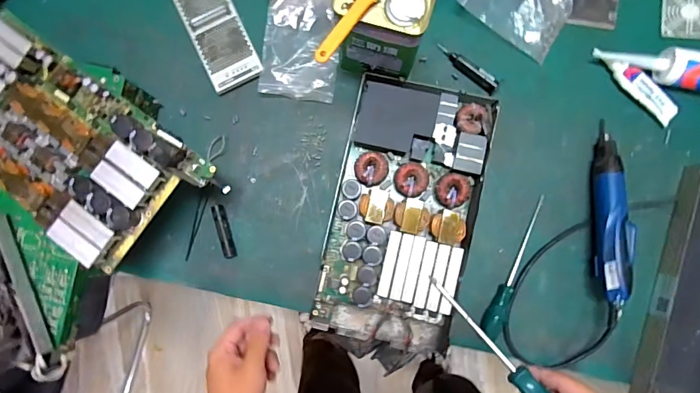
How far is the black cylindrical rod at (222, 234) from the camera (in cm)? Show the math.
Opposite edges: (216, 203), (231, 258)
True span parallel to the image plane: about 9.1 cm
Span in the image = sqrt((231 - 216)^2 + (258 - 203)^2) = 57 px
Focal length: about 410 px
Depth = focal length * true span / span in the image = 410 * 9.1 / 57 = 65.5 cm
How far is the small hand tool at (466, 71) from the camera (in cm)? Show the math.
Opposite edges: (437, 45), (497, 90)
True span parallel to the image plane: about 11.8 cm
Span in the image = sqrt((497 - 437)^2 + (90 - 45)^2) = 75 px
Depth = focal length * true span / span in the image = 410 * 11.8 / 75 = 64.5 cm
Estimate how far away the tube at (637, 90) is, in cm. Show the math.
Opposite edges: (609, 60), (673, 118)
True span parallel to the image plane: about 13.1 cm
Span in the image = sqrt((673 - 609)^2 + (118 - 60)^2) = 86 px
Depth = focal length * true span / span in the image = 410 * 13.1 / 86 = 62.5 cm
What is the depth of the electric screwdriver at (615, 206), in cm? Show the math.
Opposite edges: (608, 135), (614, 308)
True span parallel to the image plane: about 25.4 cm
Span in the image = sqrt((614 - 608)^2 + (308 - 135)^2) = 173 px
Depth = focal length * true span / span in the image = 410 * 25.4 / 173 = 60.2 cm
